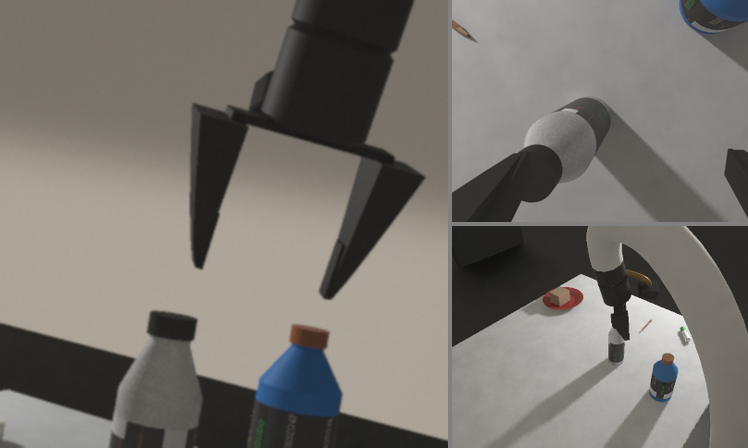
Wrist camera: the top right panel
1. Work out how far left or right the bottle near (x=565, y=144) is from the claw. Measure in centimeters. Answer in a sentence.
To line the gripper up with the bottle near (x=565, y=144), it needs to move 3.9 centimeters left.
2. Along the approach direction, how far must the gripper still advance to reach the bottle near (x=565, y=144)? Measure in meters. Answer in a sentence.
The remaining forward travel before the fingers are even with the bottle near (x=565, y=144) is 0.053 meters.
